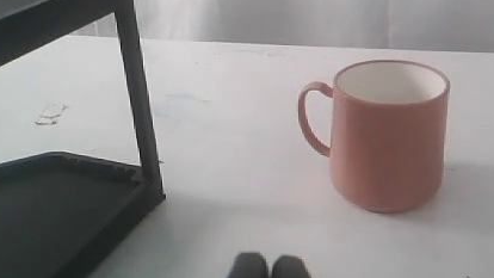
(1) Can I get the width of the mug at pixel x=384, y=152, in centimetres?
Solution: 11.1 centimetres
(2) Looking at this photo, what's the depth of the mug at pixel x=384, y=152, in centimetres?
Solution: 40.6 centimetres
